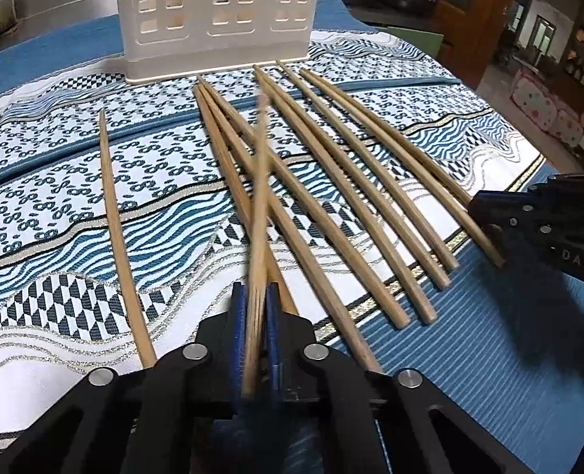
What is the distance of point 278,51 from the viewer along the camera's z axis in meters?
0.260

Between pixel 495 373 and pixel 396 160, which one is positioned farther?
pixel 396 160

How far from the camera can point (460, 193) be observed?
20.0cm

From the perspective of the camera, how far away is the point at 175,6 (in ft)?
0.579

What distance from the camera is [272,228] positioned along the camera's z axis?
0.157 metres

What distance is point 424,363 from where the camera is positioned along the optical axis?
129 millimetres

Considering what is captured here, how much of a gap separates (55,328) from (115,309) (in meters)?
0.033

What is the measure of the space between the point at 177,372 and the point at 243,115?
0.623ft

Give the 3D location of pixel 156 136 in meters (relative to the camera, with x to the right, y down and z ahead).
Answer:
(-0.091, -0.068, 0.184)

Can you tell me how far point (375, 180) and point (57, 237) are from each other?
0.642 feet

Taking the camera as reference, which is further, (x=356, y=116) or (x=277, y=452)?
(x=356, y=116)

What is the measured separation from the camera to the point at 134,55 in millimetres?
197

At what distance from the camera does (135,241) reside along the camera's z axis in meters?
0.138

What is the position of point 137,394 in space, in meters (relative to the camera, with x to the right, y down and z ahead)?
(-0.039, 0.043, 0.065)

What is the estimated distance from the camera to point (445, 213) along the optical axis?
19.0 cm

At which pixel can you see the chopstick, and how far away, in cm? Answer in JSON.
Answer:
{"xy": [258, 212], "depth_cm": 15.2}

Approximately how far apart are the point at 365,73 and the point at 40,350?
355 millimetres

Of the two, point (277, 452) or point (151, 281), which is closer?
point (277, 452)
